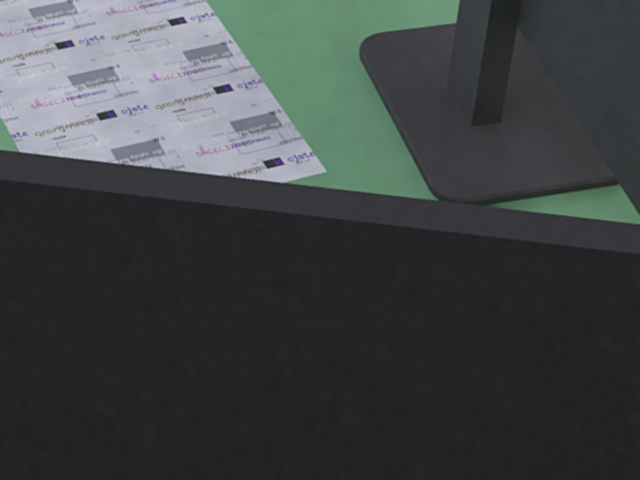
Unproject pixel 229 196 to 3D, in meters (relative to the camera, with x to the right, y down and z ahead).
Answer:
(-0.040, -0.019, 0.794)

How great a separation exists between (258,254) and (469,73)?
631 millimetres

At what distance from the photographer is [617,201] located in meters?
1.380

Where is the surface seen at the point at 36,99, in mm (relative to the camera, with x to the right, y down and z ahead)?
(-223, -111, 1422)

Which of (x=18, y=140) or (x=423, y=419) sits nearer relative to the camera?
(x=423, y=419)

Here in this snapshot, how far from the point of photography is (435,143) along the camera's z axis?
1.401 m

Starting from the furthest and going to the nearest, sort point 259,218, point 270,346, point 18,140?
point 18,140, point 270,346, point 259,218

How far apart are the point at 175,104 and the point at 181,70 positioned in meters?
0.045

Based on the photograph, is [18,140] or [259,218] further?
[18,140]

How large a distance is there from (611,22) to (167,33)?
433 millimetres

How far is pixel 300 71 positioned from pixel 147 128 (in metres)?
0.146

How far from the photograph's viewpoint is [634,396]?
84.3 cm

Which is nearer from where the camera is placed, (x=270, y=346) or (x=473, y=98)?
(x=270, y=346)

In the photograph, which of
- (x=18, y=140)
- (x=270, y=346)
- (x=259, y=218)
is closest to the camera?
(x=259, y=218)

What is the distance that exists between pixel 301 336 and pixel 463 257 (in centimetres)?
9.1

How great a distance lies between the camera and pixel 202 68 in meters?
1.467

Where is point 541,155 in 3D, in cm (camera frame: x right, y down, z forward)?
(17.1, -6.5, 139.9)

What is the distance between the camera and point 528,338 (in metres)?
0.825

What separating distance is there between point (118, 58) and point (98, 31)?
4.1cm

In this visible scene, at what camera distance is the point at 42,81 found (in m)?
1.439

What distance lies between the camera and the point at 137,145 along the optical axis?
1.388m

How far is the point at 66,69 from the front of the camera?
145.3 centimetres

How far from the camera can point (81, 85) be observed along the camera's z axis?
143.9cm
